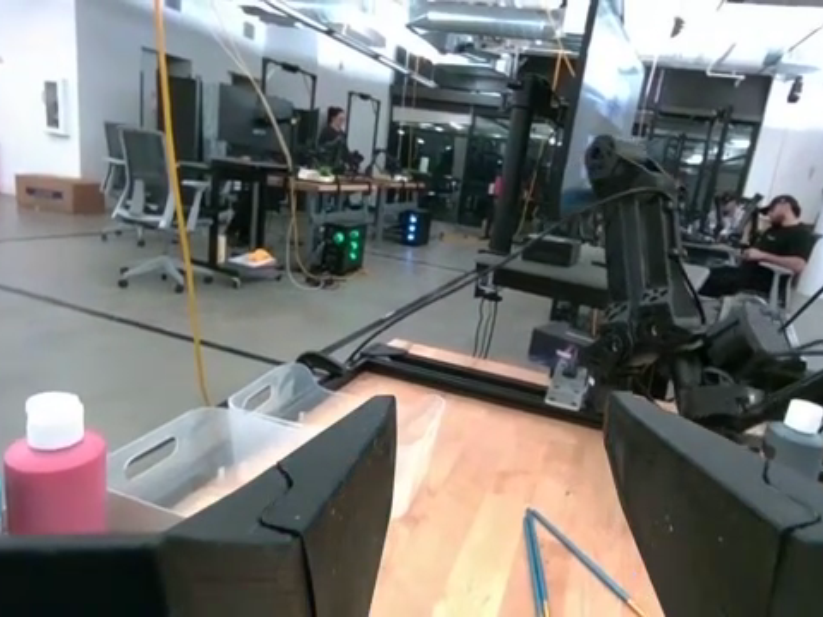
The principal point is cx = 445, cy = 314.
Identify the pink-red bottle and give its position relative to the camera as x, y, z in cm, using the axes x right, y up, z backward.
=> (-22.0, -8.3, -31.0)
